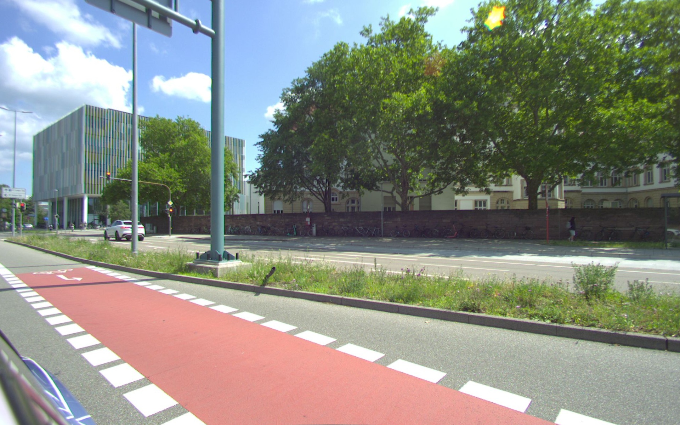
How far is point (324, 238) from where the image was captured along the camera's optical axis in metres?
31.9

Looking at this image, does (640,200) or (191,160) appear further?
(640,200)

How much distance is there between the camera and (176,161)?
4506 centimetres

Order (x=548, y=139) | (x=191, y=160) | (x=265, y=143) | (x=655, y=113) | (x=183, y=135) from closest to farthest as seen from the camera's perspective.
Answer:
1. (x=655, y=113)
2. (x=548, y=139)
3. (x=265, y=143)
4. (x=191, y=160)
5. (x=183, y=135)

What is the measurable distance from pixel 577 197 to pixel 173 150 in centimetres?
5858

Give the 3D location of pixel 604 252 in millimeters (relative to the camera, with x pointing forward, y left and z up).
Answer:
(15729, -11983, -1782)

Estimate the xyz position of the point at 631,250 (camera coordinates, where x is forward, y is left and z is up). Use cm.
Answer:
(1635, -1372, -175)

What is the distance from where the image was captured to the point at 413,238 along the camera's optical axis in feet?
95.0

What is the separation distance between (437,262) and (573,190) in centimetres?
5116

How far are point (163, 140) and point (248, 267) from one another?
1838 inches

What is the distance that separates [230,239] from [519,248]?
80.3 feet

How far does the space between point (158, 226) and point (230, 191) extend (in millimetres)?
11065

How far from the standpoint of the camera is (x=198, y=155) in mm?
44568

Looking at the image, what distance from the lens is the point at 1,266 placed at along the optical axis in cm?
1195

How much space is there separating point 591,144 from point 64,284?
24.8 meters

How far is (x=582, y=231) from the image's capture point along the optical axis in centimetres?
2467

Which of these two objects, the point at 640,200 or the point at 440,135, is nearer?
the point at 440,135

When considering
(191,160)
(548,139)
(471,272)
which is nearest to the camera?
(471,272)

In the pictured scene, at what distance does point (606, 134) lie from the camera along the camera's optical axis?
1850cm

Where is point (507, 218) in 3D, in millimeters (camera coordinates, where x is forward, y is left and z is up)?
(26473, -12958, -546)

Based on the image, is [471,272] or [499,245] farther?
[499,245]

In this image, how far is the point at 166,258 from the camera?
35.7ft

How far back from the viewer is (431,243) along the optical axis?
24093 mm
